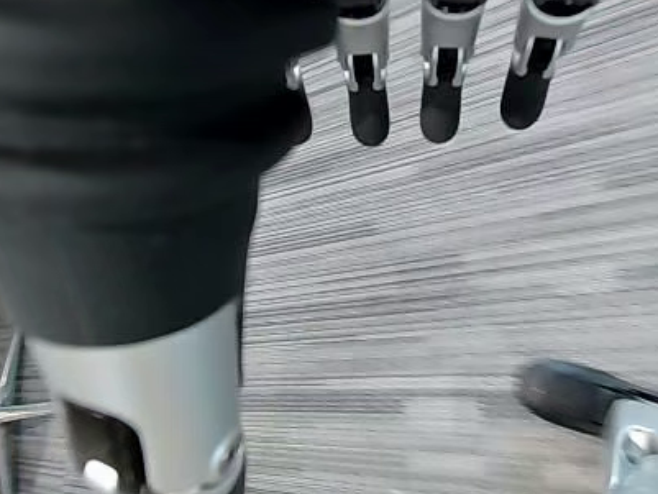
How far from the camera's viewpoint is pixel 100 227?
0.200 ft

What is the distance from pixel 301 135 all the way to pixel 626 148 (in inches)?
22.70

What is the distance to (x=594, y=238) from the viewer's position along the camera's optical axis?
55.4cm

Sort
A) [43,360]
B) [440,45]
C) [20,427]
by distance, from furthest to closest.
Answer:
[20,427] → [440,45] → [43,360]

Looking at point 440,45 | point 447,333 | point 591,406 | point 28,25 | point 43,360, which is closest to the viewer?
point 28,25

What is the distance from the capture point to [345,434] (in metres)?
0.698

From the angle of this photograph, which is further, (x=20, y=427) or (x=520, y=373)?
(x=20, y=427)

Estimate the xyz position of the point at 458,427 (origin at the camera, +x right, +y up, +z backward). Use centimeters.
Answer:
(15.4, -21.3, -61.0)

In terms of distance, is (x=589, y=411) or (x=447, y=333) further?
(x=447, y=333)

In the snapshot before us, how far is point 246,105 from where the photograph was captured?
6.6cm

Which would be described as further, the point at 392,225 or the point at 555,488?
the point at 392,225

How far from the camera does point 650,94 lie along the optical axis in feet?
1.785

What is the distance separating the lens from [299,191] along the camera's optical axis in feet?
2.644

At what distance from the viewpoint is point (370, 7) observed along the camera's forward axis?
147 millimetres

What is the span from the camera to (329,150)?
2.565 feet

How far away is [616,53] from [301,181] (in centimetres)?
45.0

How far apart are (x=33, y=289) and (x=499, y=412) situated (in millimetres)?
596

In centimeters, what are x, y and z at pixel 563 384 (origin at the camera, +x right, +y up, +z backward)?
(25.0, -14.6, -54.7)

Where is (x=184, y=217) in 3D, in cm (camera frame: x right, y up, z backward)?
(-1.8, 0.4, -6.5)

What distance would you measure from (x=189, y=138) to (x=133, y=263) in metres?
0.017

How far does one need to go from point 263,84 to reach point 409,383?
628 millimetres

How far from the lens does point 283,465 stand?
74.8cm

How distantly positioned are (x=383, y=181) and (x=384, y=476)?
1.269 feet
